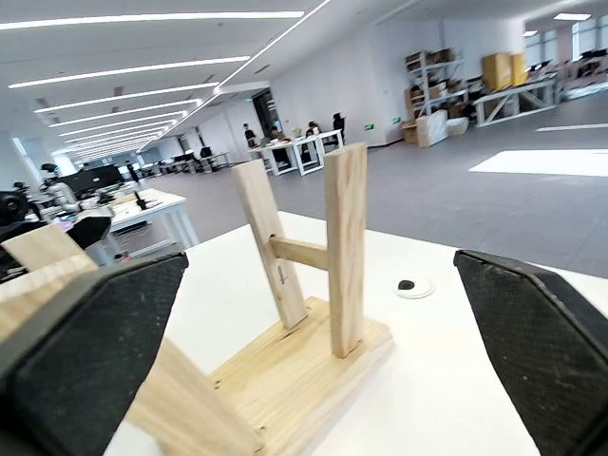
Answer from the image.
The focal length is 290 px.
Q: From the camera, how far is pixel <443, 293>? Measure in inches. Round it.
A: 16
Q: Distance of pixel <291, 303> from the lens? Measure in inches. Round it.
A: 14
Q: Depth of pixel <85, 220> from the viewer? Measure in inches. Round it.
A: 12
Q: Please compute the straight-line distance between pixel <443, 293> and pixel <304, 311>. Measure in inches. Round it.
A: 8
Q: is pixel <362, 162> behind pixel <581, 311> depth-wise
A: Yes
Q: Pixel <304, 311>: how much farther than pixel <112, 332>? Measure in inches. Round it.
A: 12
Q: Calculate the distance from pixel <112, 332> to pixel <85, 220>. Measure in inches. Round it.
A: 12
